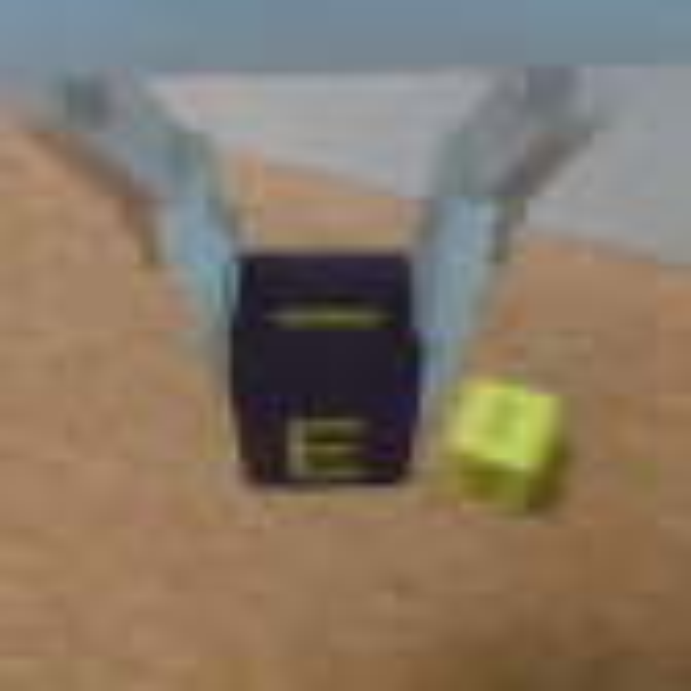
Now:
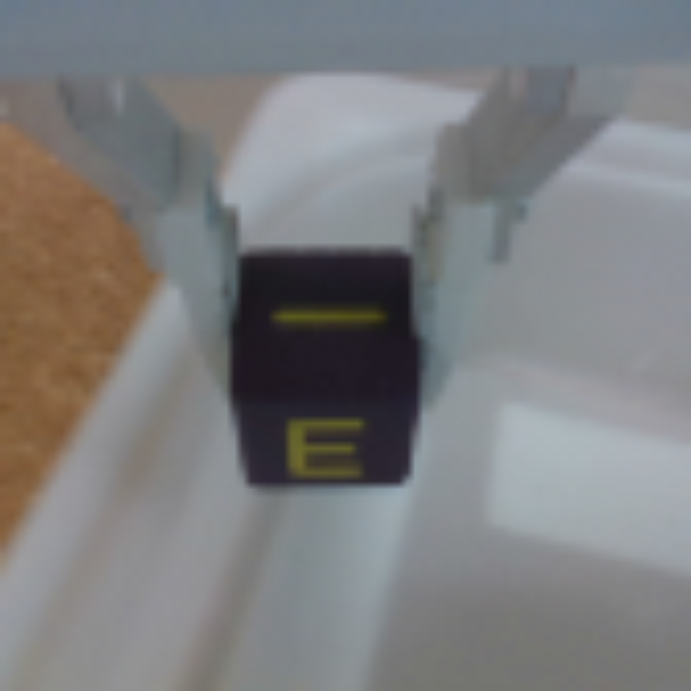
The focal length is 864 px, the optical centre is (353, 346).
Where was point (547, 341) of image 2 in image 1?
out of view
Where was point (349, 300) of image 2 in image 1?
moved
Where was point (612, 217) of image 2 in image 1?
out of view
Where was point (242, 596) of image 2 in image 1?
out of view
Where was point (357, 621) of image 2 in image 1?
out of view
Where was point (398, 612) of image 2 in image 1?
out of view
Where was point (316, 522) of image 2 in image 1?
out of view
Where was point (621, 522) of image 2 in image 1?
out of view
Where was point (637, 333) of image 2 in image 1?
out of view
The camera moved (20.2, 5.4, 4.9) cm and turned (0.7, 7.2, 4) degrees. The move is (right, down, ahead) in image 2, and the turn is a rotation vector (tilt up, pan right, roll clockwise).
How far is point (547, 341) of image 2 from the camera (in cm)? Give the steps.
In image 1: out of view, so can't triangulate
Depth ≈ 30.8 cm
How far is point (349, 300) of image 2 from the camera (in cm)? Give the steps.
In image 1: it moved, so can't triangulate
Depth ≈ 18.3 cm
